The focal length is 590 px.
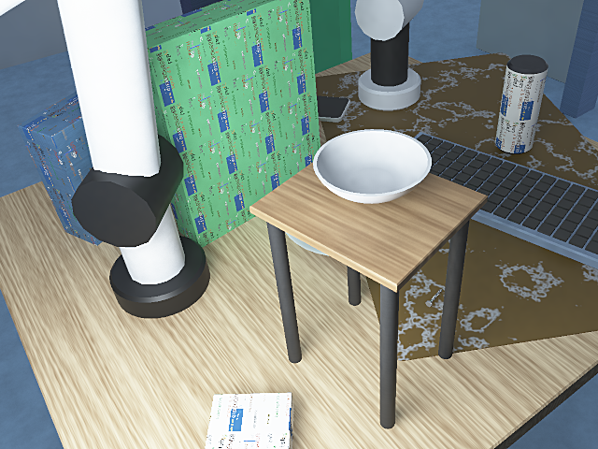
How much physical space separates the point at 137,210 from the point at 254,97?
0.706ft

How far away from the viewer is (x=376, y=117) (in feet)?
3.185

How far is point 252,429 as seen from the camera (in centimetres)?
52.8

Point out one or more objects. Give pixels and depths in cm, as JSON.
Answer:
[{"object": "keyboard", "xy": [554, 210], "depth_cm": 72.9}, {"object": "bowl", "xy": [372, 165], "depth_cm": 50.7}, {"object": "can", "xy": [520, 103], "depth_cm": 80.0}, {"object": "box", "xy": [234, 106], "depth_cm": 69.0}]

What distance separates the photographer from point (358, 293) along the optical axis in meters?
0.651

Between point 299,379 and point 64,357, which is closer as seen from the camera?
point 299,379

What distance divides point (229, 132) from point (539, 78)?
0.418 m

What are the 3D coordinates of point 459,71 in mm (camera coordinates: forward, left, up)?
(1068, -293, 279)

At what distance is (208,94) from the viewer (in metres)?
0.659

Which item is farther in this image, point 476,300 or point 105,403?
point 476,300

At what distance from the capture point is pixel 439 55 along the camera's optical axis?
2.718m

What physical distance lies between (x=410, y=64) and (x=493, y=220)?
48.3 centimetres

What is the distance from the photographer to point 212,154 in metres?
0.702

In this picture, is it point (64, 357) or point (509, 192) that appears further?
point (509, 192)

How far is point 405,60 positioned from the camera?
37.71 inches

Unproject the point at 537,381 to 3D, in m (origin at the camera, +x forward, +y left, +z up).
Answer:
(0.569, -0.233, -0.152)

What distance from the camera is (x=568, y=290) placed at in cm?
65.2

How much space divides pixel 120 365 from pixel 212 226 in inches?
8.26
